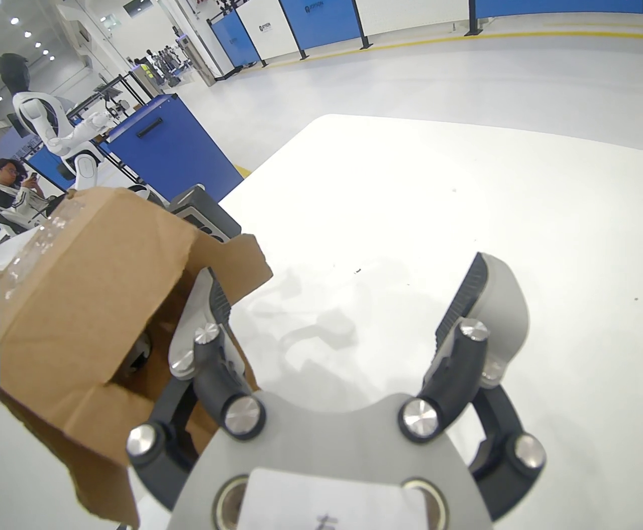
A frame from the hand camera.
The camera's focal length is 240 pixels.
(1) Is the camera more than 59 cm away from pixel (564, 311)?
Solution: No.
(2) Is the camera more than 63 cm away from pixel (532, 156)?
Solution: No.
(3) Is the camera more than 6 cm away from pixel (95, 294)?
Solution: Yes.
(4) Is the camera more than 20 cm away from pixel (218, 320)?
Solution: No.
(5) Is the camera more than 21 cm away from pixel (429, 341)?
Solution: Yes.
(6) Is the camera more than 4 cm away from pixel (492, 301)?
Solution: Yes.
